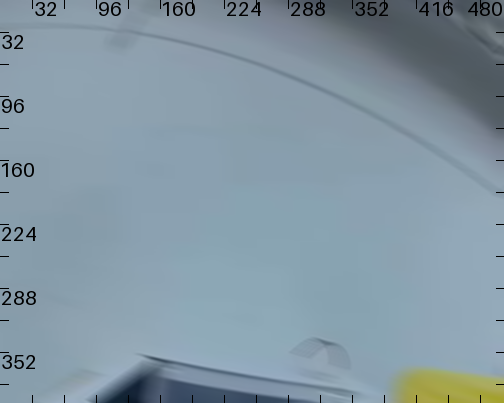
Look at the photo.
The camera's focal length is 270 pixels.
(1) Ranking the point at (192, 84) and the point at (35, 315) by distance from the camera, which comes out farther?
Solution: The point at (192, 84).
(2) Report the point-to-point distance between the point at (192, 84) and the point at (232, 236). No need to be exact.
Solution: 25 inches.
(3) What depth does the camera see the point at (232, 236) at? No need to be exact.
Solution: 37 inches.
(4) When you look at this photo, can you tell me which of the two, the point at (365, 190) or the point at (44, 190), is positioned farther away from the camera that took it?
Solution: The point at (365, 190).
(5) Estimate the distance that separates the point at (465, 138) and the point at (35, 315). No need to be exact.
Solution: 85 inches.
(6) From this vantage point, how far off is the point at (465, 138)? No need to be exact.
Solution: 54 inches.
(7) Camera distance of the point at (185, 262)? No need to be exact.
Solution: 35 inches.
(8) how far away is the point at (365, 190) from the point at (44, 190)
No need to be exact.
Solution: 47 inches.
